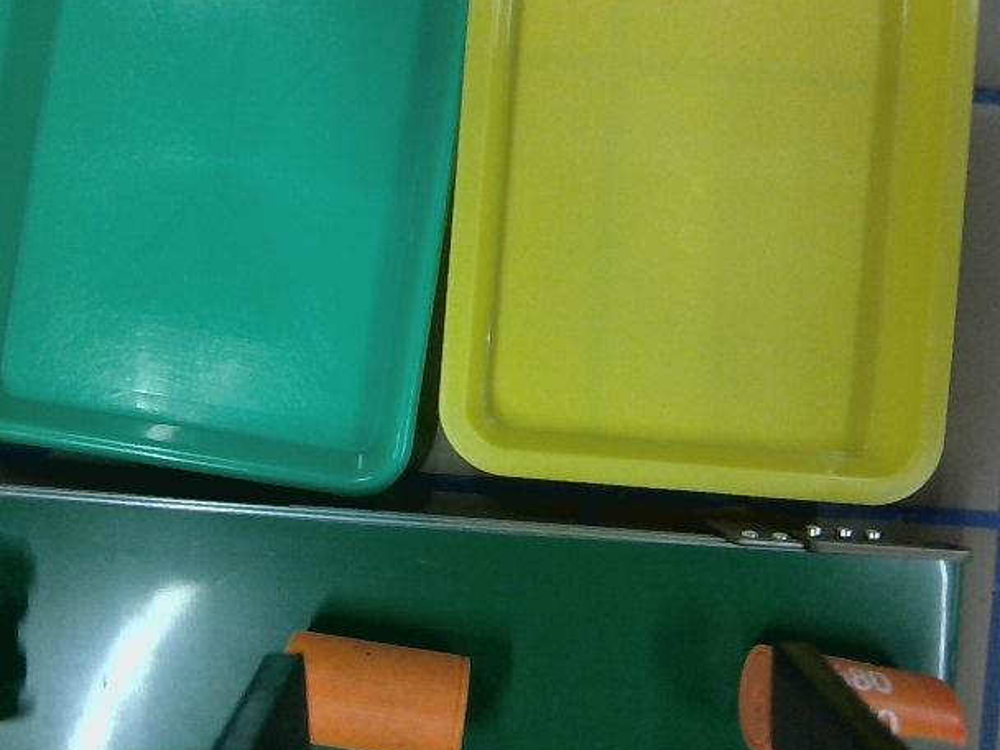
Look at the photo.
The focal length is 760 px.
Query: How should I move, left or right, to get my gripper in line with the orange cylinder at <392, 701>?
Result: Left
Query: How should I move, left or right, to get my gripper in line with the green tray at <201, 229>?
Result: Left
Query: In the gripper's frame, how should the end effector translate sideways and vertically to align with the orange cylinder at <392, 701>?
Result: Left by 4.8 centimeters, down by 9.2 centimeters
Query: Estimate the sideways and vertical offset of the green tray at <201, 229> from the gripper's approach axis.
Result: Left by 16.5 centimeters, up by 11.6 centimeters
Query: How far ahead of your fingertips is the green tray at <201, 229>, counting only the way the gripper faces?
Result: 27.5 centimeters
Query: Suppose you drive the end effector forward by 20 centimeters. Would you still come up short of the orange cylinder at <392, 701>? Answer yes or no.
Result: No
